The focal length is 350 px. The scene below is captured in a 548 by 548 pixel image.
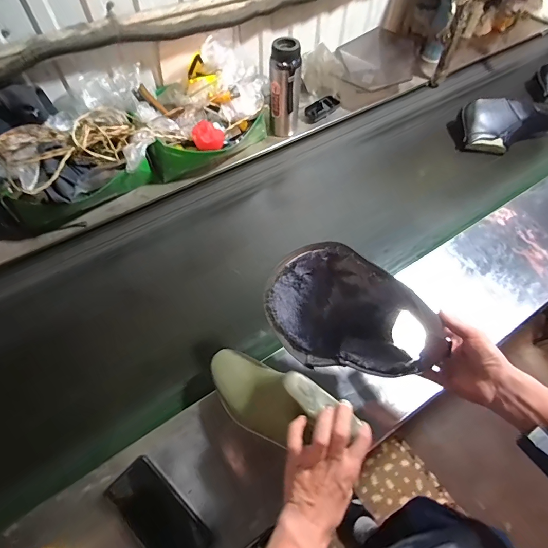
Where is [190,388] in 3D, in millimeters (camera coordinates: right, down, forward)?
(-161, 220, 681)

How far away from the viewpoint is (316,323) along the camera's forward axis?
1.857ft

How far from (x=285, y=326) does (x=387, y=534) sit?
456mm

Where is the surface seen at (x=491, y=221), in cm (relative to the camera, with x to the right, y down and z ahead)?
(52.5, -12.6, 85.6)

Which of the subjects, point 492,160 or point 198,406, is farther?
point 492,160

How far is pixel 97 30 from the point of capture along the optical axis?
0.700 m

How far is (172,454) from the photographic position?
1.920 feet

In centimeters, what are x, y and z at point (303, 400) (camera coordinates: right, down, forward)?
(3.8, 16.5, 46.3)

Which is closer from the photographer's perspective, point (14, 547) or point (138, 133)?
point (14, 547)

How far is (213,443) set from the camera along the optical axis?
603mm

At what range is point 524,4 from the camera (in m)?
1.177

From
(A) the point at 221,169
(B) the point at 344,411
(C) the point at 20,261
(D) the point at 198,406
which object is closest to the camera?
(B) the point at 344,411

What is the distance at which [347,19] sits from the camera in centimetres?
106.5

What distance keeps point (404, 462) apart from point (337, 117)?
3.973ft

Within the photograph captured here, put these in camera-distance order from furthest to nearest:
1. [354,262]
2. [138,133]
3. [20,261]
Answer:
1. [138,133]
2. [20,261]
3. [354,262]

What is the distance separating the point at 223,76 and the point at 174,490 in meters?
0.887

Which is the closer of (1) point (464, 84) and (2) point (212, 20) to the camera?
(2) point (212, 20)

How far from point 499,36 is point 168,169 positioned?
4.134ft

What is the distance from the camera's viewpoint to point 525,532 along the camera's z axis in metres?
1.113

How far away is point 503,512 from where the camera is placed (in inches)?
45.31

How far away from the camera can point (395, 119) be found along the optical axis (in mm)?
1095

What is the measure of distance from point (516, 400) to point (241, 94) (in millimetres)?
839

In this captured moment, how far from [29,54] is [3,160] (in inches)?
8.07
